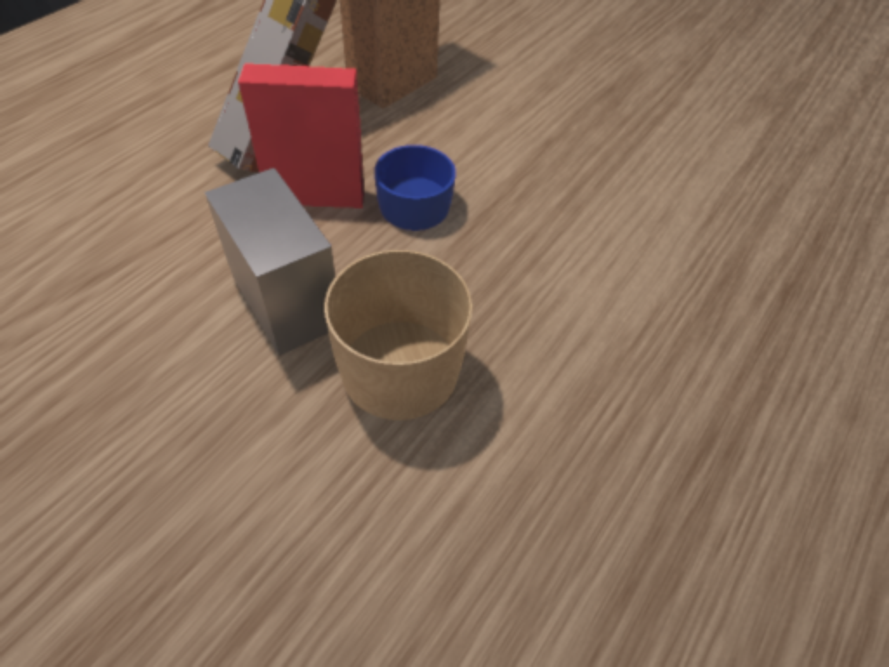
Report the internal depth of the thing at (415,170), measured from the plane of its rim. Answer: 2.9 cm.
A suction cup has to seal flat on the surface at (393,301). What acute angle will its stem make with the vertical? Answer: 86°.
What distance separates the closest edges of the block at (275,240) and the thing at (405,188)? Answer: 7.6 cm.
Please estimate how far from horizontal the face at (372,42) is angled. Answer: 90°.
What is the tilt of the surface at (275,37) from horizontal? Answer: 49°.
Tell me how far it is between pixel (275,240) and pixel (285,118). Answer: 11.9 cm.
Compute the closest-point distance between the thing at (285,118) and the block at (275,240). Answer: 5.2 cm.
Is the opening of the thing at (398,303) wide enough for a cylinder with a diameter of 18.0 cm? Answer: No.
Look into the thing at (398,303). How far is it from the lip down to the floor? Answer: 6.8 cm.
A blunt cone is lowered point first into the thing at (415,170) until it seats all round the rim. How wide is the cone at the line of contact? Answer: 5.9 cm.
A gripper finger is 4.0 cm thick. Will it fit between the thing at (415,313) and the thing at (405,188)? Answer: Yes.
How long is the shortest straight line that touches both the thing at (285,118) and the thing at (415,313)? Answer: 11.6 cm.
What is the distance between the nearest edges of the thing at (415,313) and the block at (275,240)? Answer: 1.1 cm.
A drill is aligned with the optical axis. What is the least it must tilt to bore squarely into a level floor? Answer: 36°.
